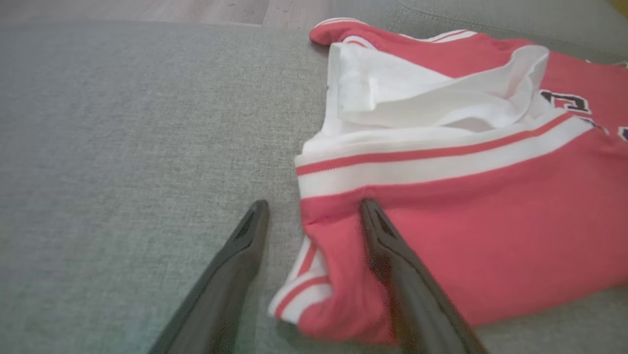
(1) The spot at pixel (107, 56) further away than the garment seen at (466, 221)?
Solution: Yes.
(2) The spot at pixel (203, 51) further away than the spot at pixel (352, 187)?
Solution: Yes.
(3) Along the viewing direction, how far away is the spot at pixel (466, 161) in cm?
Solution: Around 10.1 centimeters.
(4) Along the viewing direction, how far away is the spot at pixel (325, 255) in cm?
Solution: Around 8.2 centimeters.
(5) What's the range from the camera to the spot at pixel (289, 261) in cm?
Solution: Around 8.6 centimeters.
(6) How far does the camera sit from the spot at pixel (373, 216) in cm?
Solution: Around 8.8 centimeters.
